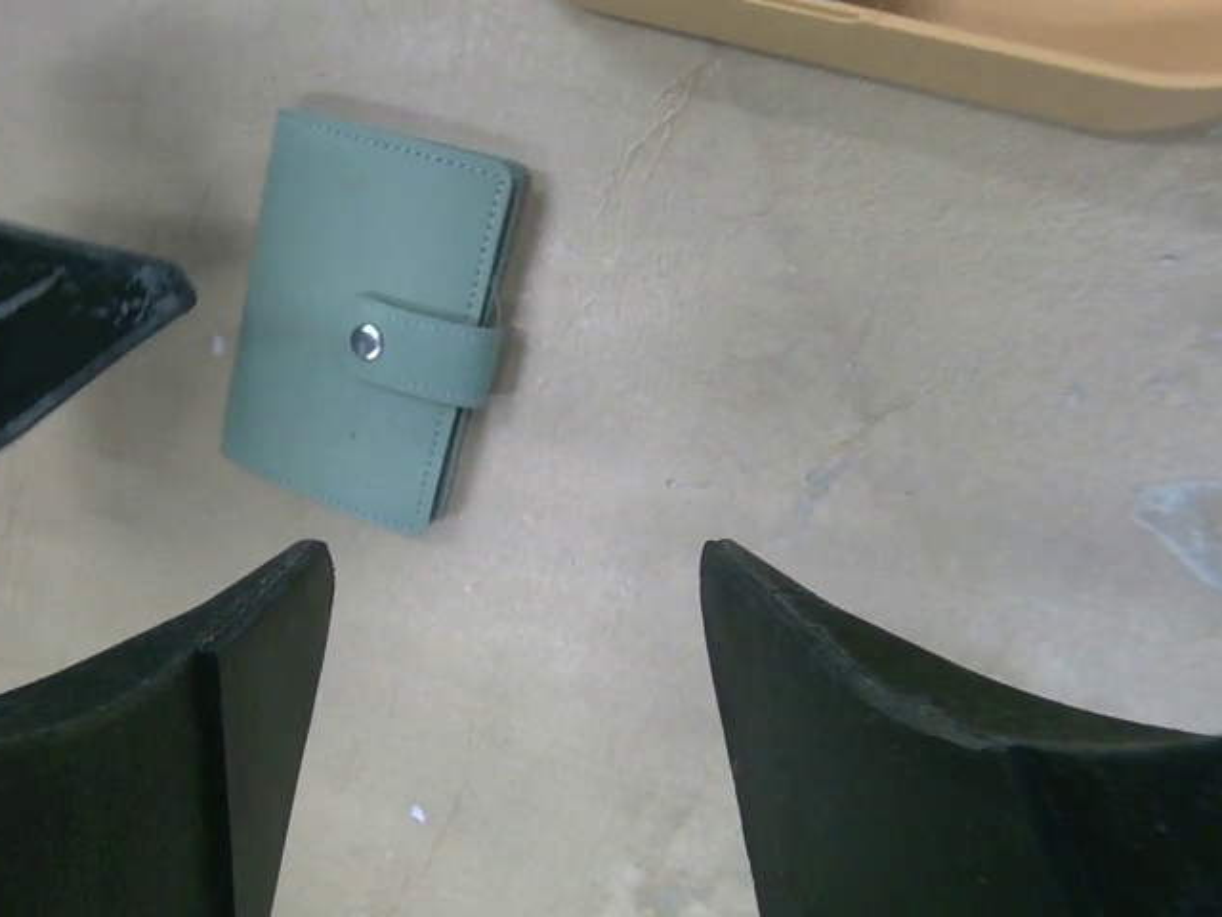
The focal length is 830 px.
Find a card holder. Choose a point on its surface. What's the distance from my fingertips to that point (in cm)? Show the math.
Where the fingertips would meet: at (514, 557), depth ≈ 15.0 cm
Card holder: at (369, 342), depth ≈ 22.5 cm
Ahead = object depth - fingertip depth = 22.5 - 15.0 = 7.5 cm
Right of the fingertips ≈ -4.0 cm
Down from the fingertips ≈ -5.0 cm
Distance = sqrt(ahead^2 + right^2 + down^2) = sqrt(7.5^2 + (-4.0)^2 + (-5.0)^2) = 9.9 cm
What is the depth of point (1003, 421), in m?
0.19
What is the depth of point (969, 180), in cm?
18.2
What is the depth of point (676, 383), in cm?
21.3
